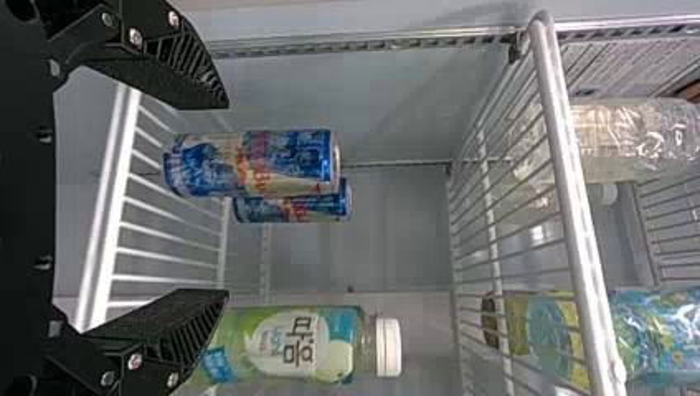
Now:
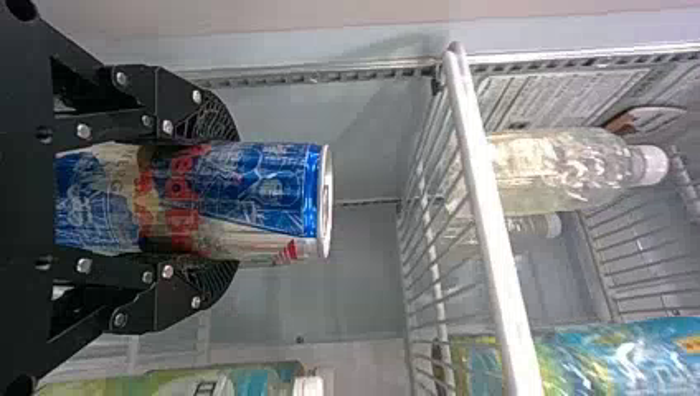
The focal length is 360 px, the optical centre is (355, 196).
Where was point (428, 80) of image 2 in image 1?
[506, 47]
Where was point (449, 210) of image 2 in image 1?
[519, 175]
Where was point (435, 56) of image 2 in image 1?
[516, 24]
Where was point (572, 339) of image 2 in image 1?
[633, 298]
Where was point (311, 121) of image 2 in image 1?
[381, 85]
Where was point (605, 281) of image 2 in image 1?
[651, 248]
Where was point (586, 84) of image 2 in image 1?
[667, 51]
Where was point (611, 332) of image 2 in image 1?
[672, 294]
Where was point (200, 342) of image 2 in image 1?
[262, 288]
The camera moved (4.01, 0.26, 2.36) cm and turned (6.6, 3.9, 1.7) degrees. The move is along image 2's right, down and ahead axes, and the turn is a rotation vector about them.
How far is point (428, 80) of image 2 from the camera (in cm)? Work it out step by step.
Match in image 1: (506, 47)
Lens distortion: small
With the camera's turn undone = (506, 47) rotated by (-6.6, -3.9, -1.7) degrees = (469, 93)
Parallax in x = 469 - 428 = 41 px
Pixels from centre = 469 - 355 = 114 px
Depth = (focal length * move right - pixels from centre * move ahead) / parallax = (360 * 4.01 - 114 * 2.36) / 41 = (1443.6 - 269.04) / 41 = 1174.56 / 41 = 28.6 cm
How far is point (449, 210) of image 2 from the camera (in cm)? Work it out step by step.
Match in image 1: (519, 175)
Lens distortion: small
With the camera's turn undone = (519, 175) rotated by (-6.6, -3.9, -1.7) degrees = (490, 212)
Parallax in x = 490 - 449 = 41 px
Pixels from centre = 490 - 355 = 135 px
Depth = (focal length * move right - pixels from centre * move ahead) / parallax = (360 * 4.01 - 135 * 2.36) / 41 = (1443.6 - 318.6) / 41 = 1125 / 41 = 27.4 cm
